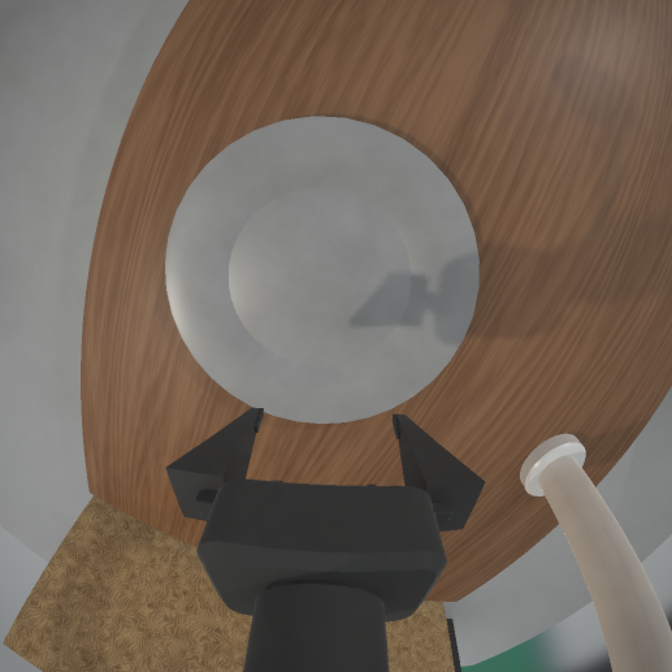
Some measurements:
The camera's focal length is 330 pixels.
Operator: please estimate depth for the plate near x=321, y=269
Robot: 25.3 cm.
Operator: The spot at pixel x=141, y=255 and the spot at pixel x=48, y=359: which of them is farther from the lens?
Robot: The spot at pixel x=48, y=359.
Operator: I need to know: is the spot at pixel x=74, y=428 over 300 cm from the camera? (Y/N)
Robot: N.
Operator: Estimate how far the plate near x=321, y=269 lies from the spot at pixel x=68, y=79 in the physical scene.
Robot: 140.8 cm.
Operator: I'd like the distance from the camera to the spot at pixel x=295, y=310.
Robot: 26.6 cm.
